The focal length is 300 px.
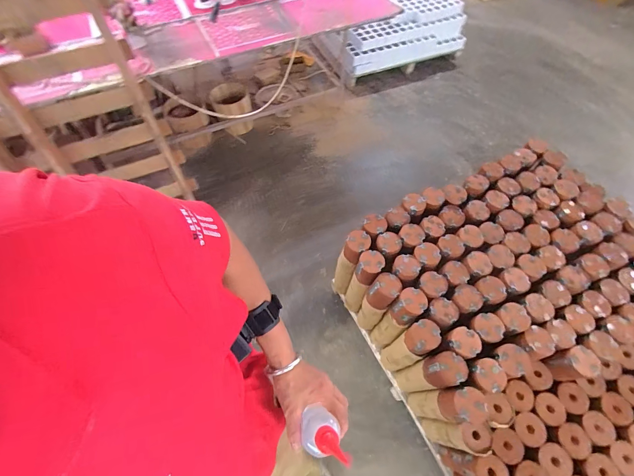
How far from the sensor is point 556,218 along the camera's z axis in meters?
1.030

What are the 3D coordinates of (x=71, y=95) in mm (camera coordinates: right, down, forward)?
(-940, -546, 1138)

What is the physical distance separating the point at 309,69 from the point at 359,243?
1999 millimetres

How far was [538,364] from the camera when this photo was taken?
34.33 inches

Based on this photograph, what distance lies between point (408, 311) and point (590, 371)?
1.624 ft

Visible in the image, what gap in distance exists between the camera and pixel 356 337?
1307 millimetres

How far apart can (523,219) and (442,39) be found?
1950 mm

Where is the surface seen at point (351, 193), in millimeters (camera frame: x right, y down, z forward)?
(199, -255, 1725)

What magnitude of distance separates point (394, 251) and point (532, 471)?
2.191 feet

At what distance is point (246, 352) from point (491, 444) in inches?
30.56

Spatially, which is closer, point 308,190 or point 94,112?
point 94,112

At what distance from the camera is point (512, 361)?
0.786 m

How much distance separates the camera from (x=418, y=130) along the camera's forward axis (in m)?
1.953

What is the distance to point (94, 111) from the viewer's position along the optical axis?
3.952 feet

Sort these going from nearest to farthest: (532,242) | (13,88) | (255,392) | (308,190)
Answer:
1. (255,392)
2. (532,242)
3. (13,88)
4. (308,190)

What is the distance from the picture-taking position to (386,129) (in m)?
1.977

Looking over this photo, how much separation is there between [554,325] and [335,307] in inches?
31.45

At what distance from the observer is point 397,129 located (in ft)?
6.461

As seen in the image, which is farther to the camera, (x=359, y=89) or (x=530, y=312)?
(x=359, y=89)

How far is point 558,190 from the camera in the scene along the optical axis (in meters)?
1.083

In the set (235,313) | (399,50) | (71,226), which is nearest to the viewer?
(71,226)

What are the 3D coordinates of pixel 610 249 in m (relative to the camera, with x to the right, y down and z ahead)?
(0.943, 0.035, 0.953)

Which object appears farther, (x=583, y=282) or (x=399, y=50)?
(x=399, y=50)
